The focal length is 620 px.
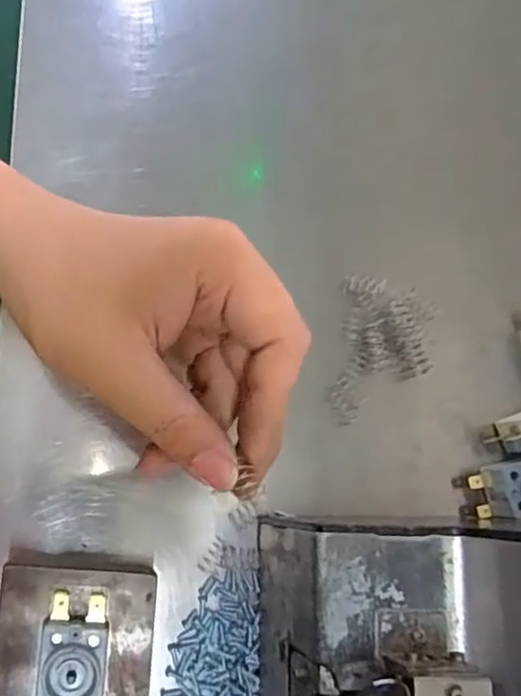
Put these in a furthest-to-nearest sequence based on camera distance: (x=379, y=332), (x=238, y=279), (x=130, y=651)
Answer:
(x=379, y=332) → (x=130, y=651) → (x=238, y=279)

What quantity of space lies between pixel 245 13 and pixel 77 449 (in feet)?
3.697

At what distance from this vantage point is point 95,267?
0.685 feet

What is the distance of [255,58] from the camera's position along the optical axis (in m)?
1.289

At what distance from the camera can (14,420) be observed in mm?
273

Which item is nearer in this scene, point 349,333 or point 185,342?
point 185,342

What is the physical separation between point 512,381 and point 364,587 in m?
0.184

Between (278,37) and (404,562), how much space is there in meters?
1.170

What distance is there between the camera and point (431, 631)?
22.2 centimetres

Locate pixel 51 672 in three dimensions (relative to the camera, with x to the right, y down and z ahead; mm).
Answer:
(-81, 126, 219)

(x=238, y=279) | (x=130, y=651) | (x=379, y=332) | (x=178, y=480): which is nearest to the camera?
(x=238, y=279)

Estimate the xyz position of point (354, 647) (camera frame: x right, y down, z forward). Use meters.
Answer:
(0.031, 0.105, 0.214)

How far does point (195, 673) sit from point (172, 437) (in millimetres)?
132

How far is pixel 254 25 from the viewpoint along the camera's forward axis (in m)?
1.213

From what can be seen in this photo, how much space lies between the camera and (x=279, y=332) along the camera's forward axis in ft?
0.676

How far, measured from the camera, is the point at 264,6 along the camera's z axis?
1173 millimetres

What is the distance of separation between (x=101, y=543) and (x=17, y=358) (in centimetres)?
9.6

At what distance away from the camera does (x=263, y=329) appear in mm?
206

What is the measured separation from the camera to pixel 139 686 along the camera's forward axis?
0.237 m

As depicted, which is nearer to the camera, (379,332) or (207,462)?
(207,462)

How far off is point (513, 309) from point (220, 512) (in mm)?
202

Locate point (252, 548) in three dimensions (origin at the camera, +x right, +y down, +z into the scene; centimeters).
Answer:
(-0.5, 9.6, 28.7)

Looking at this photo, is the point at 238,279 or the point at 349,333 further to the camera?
the point at 349,333
